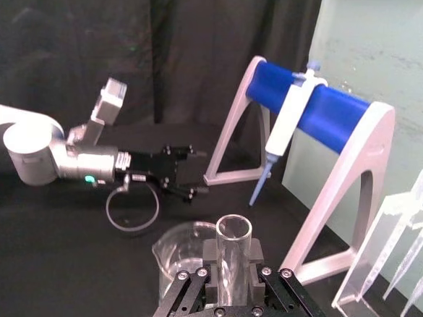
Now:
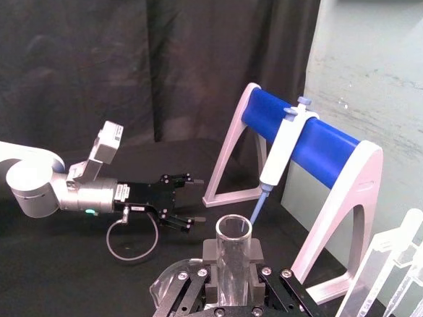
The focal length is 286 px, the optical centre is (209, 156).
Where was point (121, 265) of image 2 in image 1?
[120, 236]
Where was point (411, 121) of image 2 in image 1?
[416, 103]
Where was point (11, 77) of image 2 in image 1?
[8, 49]
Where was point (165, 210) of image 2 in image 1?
[167, 180]
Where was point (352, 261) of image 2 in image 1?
[356, 235]
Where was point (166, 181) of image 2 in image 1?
[168, 152]
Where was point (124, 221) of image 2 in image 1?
[125, 189]
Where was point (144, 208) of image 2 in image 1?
[145, 178]
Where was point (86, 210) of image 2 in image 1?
[85, 178]
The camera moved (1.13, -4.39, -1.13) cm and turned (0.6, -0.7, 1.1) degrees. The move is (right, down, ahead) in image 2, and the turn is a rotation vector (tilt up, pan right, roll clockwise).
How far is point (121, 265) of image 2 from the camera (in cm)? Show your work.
Same point in image 1: (120, 236)
Lens distortion: small
Corrected for the turn = (120, 236) rotated by (-0.6, 0.7, -1.1) degrees = (125, 241)
Shift in y = 241 − 265 = -24 px
Pixels from centre = 241 − 156 = 85 px
Depth = (focal length × move down − pixels from centre × move ahead) ÷ shift = (286 × (-4.39) − 85 × (-1.13)) ÷ (-24) = (-1255.54 − (-96.05)) ÷ (-24) = -1159.49 ÷ (-24) = 48.3 cm
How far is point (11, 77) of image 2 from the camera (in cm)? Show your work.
Same point in image 1: (8, 49)
Lens distortion: small
Corrected for the turn = (8, 49) rotated by (-0.6, 0.7, -1.1) degrees = (12, 57)
Shift in y = 57 − 77 = -20 px
Pixels from centre = 57 − 156 = -99 px
Depth = (focal length × move down − pixels from centre × move ahead) ÷ shift = (286 × (-4.39) − (-99) × (-1.13)) ÷ (-20) = (-1255.54 − 111.87) ÷ (-20) = -1367.41 ÷ (-20) = 68.4 cm
